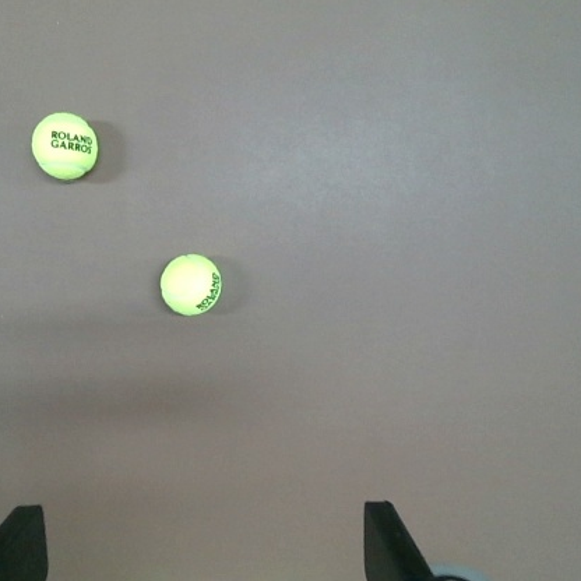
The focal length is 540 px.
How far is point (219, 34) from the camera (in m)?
0.59
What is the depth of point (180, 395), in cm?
66.2
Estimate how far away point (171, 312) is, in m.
0.65
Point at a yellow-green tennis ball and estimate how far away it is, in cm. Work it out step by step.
Position in the image: (64, 141)
Endpoints: (64, 113), (64, 179)
Size in pixels = 179 − 113 = 66 px
Real size ≈ 6.6 cm
Distance from the camera = focal length × real size / size in pixels = 540 × 6.6 / 66 = 54.0 cm
